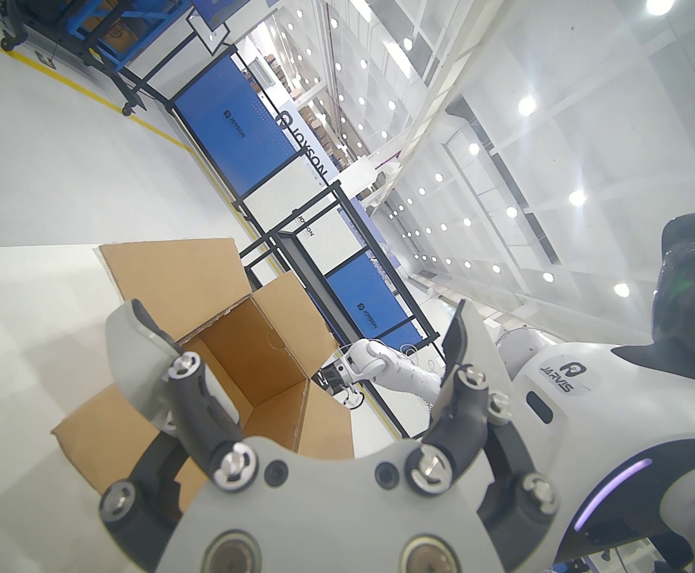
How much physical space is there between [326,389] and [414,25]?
5.70 meters

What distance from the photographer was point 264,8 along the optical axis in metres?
2.83

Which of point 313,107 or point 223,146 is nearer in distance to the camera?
point 223,146

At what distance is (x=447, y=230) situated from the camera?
6561 millimetres

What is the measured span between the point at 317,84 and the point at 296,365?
6754mm

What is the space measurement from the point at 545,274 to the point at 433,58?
460.8cm

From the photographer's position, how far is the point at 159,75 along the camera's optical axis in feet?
8.81

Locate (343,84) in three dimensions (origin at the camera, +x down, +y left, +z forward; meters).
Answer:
(-4.572, -0.261, 5.592)

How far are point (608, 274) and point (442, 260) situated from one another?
325.1 centimetres

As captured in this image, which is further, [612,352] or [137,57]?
[137,57]

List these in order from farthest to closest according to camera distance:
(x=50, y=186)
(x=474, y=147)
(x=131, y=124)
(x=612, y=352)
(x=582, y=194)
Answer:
(x=474, y=147) > (x=582, y=194) > (x=131, y=124) > (x=50, y=186) > (x=612, y=352)

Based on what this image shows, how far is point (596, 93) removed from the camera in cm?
302.7

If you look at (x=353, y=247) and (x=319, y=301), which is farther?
(x=353, y=247)

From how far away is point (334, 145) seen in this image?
5988 mm

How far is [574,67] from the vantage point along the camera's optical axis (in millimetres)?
3062

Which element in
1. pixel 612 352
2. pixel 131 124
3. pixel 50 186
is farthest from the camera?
pixel 131 124

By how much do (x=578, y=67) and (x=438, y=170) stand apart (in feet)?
10.01

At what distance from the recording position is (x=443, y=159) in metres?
5.68

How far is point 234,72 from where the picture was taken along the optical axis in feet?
9.57

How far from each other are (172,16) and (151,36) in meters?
0.26

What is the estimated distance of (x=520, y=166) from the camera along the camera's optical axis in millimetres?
4473

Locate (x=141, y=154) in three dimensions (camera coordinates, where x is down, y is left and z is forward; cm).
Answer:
(-109.1, 152.8, 199.5)

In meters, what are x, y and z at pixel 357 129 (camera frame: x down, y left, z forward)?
(-3.835, -0.601, 6.066)
